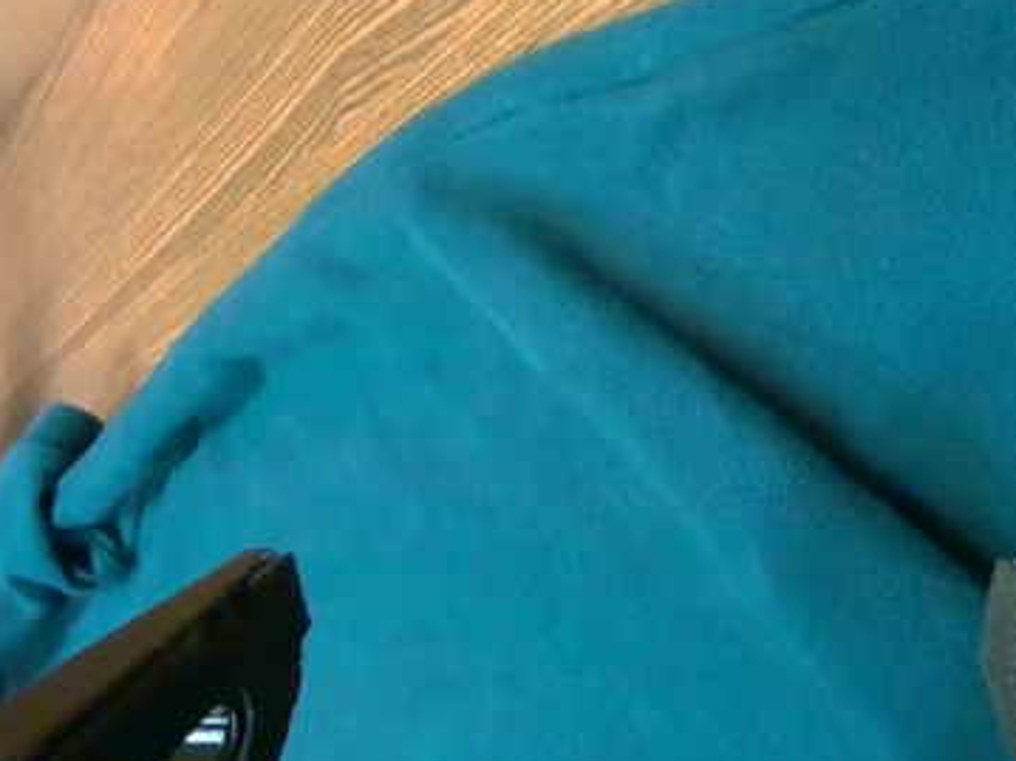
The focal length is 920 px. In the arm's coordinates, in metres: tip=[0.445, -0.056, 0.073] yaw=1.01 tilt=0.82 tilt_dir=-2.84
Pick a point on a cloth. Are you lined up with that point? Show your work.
Cloth: pixel (841, 295)
Where the gripper would land if lowered straight down: (939, 496)
Error right in the picture ≈ -0.019 m
Error up in the picture ≈ 0.034 m
Picture right, in the arm's axes = (cos(yaw), sin(yaw)) = (cos(1.01), sin(1.01)) = (0.532, 0.847)
Picture up, in the arm's axes = (-sin(yaw), cos(yaw)) = (-0.847, 0.532)
Move = error right * picture right + error up * picture up = -0.019 * (0.532, 0.847) + 0.034 * (-0.847, 0.532) = (-0.039, 0.002) m
New position = tip + move = (0.445, -0.056) + (-0.039, 0.002) = (0.406, -0.054) m
Length of the move = sqrt((-0.039)^2 + 0.002^2) = 0.039 m
Lined up (within 0.02 m)? 0.039 >= 0.02, so no
